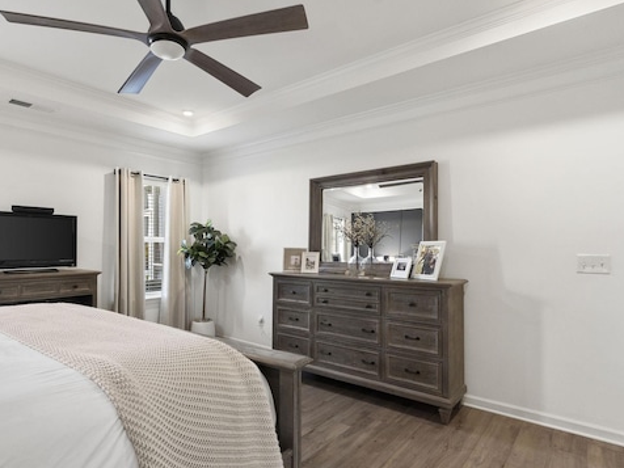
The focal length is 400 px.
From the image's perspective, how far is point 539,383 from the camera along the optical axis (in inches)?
117

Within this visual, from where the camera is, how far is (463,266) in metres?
3.32

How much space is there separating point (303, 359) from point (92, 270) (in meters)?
3.10

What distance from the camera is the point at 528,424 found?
9.69 ft

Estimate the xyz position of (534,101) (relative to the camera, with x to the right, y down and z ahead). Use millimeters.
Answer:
(1585, -952, 3098)

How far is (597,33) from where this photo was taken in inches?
104

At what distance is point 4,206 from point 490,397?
4477 mm

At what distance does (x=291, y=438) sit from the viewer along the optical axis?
1.64 metres

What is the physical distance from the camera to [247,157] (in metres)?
4.83

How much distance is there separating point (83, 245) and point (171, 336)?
301 centimetres

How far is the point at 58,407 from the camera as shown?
38.8 inches

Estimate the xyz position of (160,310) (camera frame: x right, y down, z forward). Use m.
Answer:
(-1.85, 0.93, 4.68)

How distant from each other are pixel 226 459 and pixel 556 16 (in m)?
2.88

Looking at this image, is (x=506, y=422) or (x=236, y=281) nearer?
(x=506, y=422)

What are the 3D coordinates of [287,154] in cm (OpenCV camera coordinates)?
(-28, -88, 445)

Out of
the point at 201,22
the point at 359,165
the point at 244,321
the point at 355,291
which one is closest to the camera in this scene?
the point at 201,22

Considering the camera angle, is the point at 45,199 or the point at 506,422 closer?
the point at 506,422

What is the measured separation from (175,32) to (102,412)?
178cm

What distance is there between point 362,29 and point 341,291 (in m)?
1.95

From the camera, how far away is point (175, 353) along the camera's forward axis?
139 cm

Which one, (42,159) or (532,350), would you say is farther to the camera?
(42,159)

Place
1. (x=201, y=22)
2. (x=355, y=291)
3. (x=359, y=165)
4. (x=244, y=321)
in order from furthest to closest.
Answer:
(x=244, y=321), (x=359, y=165), (x=355, y=291), (x=201, y=22)

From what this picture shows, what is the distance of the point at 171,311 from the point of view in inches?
185
